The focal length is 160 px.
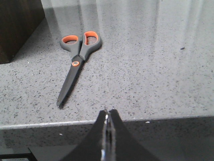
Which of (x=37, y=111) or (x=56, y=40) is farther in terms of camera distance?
(x=56, y=40)

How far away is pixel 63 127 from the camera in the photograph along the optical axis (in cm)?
17.2

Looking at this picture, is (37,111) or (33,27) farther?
(33,27)

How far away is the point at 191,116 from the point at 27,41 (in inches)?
13.03

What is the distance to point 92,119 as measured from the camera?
0.17 metres

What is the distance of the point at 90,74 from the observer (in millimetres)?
237

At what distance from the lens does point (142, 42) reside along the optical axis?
1.006 feet

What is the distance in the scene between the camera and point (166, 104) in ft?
0.60

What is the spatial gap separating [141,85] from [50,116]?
0.11 metres

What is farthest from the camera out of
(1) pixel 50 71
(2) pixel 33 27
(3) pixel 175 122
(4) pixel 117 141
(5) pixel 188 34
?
(2) pixel 33 27

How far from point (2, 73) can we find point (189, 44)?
312 millimetres

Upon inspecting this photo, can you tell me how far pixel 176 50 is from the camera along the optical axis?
0.27 m

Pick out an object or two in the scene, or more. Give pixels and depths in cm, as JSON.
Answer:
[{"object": "scissors", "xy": [79, 57], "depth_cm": 26.2}]

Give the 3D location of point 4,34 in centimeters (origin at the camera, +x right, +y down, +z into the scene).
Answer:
(-17.0, -7.0, 27.1)

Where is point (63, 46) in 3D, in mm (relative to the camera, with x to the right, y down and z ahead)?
(-83, -57, 302)

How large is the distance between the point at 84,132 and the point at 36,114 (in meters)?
0.06

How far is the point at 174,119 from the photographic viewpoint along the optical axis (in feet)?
0.55

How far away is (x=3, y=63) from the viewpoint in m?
0.28
